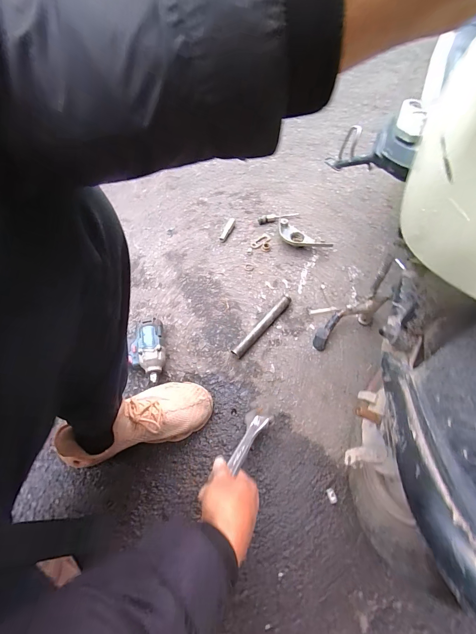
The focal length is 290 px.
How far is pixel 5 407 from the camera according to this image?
0.856ft

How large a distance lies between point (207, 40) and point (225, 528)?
0.385 m

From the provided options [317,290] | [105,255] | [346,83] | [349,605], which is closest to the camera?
[105,255]

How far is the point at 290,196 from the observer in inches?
36.15

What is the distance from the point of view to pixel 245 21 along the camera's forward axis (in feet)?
0.432

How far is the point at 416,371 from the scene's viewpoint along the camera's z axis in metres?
0.318

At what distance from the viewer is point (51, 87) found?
0.507 feet

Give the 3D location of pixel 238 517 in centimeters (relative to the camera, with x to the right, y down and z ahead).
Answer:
(0.1, 22.0, 31.7)

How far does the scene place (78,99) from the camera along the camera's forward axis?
0.512ft

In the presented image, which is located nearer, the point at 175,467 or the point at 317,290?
the point at 175,467

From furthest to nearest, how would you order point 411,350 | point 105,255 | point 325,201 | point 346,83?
point 346,83
point 325,201
point 411,350
point 105,255

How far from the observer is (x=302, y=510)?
51.9cm

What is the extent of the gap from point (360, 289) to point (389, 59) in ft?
3.727

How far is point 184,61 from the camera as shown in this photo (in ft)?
0.451

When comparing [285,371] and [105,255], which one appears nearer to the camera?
[105,255]

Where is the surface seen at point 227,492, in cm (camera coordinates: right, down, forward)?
(-1.2, 20.9, 34.6)

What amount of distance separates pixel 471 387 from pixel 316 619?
46.8cm

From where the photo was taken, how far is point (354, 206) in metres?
0.875

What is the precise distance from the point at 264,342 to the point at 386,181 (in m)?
0.688

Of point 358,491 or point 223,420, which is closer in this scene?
point 358,491

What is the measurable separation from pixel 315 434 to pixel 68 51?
618 millimetres

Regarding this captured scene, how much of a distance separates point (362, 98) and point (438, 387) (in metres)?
1.320

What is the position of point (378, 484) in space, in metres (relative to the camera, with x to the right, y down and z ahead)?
(0.211, 0.252, 0.436)
